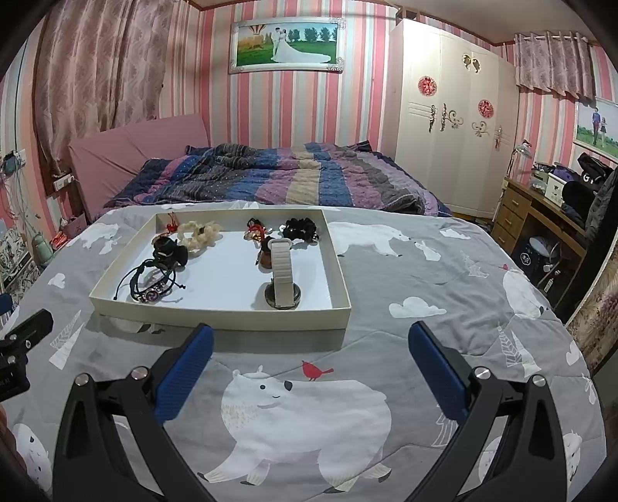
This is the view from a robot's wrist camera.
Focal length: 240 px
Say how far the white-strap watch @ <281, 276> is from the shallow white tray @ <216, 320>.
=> Roughly 84 mm in a straight line.
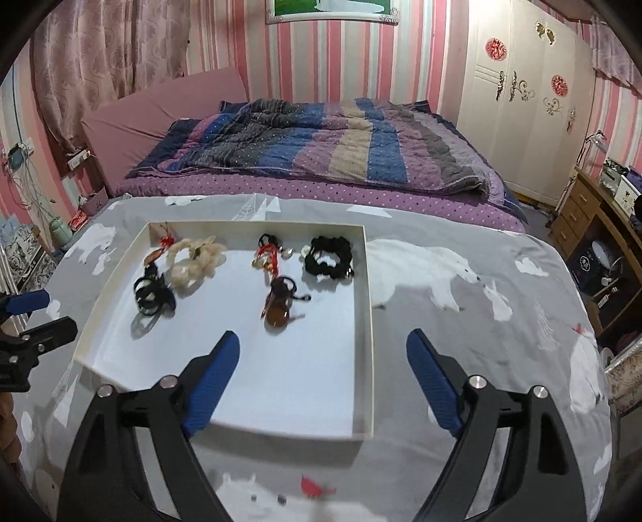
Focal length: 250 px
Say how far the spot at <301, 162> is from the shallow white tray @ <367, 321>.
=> Roughly 932 mm in a straight line.
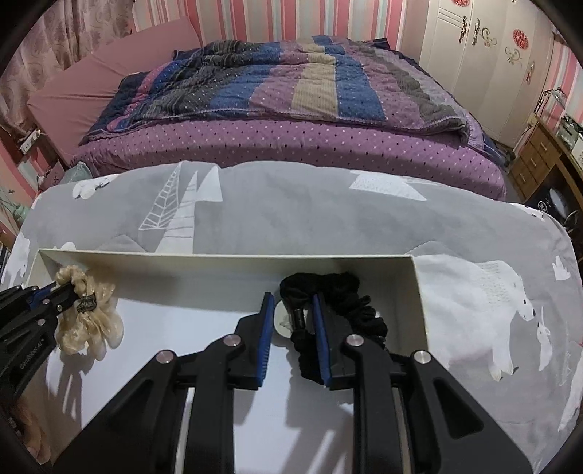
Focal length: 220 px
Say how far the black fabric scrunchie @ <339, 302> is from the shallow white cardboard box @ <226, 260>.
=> Roughly 63 mm in a straight line.
